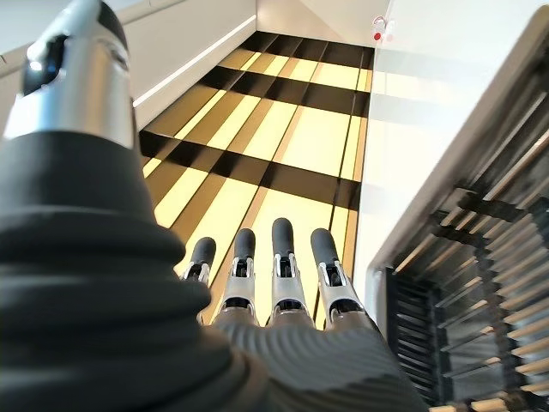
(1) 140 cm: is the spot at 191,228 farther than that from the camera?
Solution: nope
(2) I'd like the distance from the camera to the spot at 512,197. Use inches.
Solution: roughly 11.6 in
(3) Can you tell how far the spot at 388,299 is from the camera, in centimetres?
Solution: roughly 44.2 cm
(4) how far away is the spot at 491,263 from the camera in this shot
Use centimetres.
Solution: roughly 34.0 cm
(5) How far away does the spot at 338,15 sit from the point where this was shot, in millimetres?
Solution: roughly 1519 mm
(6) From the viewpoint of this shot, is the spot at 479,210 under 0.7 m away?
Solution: yep
